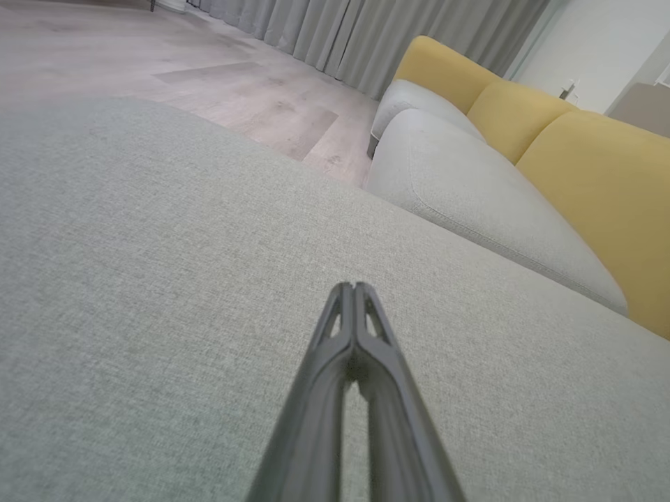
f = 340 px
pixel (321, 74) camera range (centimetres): 308.8
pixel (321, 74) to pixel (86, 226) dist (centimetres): 328.6
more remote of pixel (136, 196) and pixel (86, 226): pixel (136, 196)
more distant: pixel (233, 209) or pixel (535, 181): pixel (535, 181)
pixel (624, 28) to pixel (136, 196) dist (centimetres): 241.9
